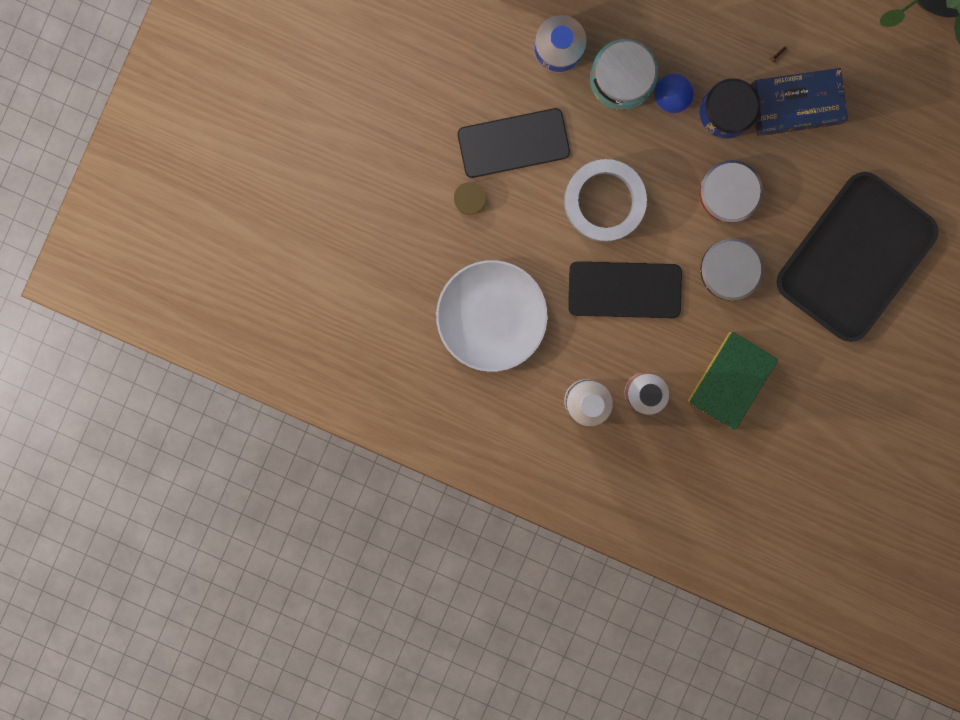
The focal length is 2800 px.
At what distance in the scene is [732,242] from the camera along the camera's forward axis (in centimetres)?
382.4

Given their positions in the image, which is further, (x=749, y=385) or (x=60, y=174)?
(x=60, y=174)

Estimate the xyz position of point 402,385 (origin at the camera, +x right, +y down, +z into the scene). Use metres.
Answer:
(-0.107, 0.035, 3.861)

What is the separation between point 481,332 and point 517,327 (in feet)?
0.16

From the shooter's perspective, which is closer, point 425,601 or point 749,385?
point 749,385

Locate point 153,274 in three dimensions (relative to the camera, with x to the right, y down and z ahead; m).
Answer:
(-0.450, -0.118, 3.860)

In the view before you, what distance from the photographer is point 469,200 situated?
3.83 metres

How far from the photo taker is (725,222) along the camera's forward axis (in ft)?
12.63

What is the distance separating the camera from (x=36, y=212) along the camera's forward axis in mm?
4625

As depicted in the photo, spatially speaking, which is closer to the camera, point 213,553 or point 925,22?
point 925,22

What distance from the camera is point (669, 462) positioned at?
12.673 ft

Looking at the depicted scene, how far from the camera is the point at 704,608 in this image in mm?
4633

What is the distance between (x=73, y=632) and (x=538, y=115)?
1.34 metres

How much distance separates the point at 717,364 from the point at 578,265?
0.770 feet

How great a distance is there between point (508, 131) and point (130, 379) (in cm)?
105.3

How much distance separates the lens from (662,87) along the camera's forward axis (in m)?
3.81

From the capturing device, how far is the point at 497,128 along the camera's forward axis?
12.628 feet

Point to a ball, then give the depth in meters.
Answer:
(674,93), 3.803 meters
